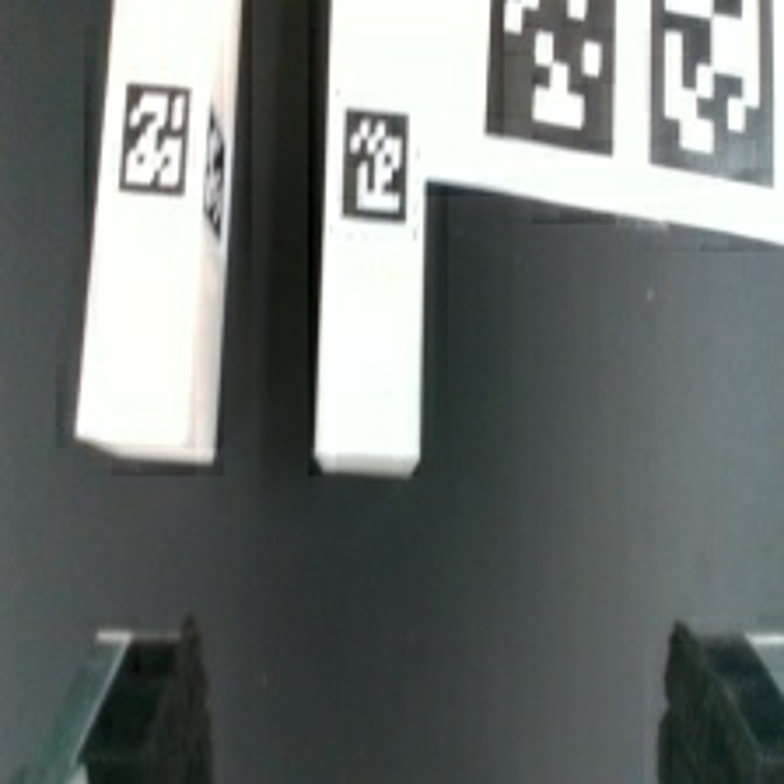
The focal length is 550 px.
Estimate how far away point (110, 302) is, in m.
0.158
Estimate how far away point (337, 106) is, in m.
0.167
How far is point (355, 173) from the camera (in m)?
0.165
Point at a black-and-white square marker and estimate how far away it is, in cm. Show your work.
Position in the image: (551, 78)
Edges: (488, 77), (614, 77)
Span in the image = 614 − 488 = 126 px
Actual span ≈ 4.7 cm
Distance = focal length × actual span ÷ span in the image = 550 × 4.7 ÷ 126 = 20.5 cm
